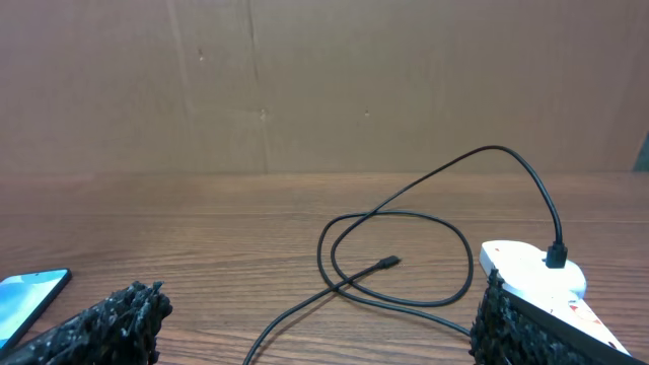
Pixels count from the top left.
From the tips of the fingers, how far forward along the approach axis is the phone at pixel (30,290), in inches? about 8.2 inches
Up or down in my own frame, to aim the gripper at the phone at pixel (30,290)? down
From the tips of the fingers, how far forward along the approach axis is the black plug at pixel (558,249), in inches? about 6.3 inches
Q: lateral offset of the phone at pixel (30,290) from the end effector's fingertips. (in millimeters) left 329 millimeters
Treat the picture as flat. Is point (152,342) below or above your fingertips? below
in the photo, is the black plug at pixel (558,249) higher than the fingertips yep
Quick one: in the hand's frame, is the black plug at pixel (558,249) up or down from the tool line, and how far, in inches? down 3.9 inches
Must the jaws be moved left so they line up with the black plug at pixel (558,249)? nope
